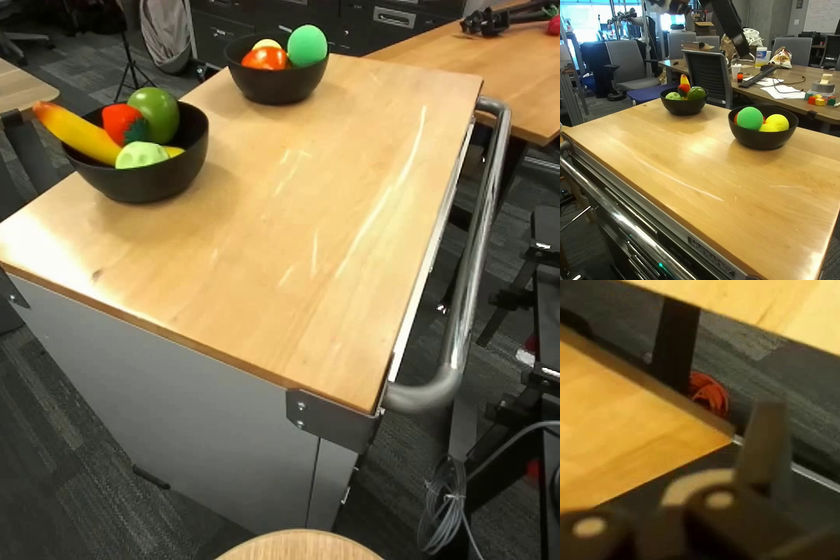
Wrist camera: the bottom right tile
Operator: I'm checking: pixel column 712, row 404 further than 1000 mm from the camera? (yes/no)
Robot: Yes.
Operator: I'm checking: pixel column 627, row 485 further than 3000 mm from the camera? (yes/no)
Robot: No.
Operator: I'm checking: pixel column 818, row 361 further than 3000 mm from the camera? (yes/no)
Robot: No.
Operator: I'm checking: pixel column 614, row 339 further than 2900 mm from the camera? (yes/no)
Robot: No.
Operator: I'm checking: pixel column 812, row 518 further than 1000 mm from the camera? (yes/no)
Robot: Yes.
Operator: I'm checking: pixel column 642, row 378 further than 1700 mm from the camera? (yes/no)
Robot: No.
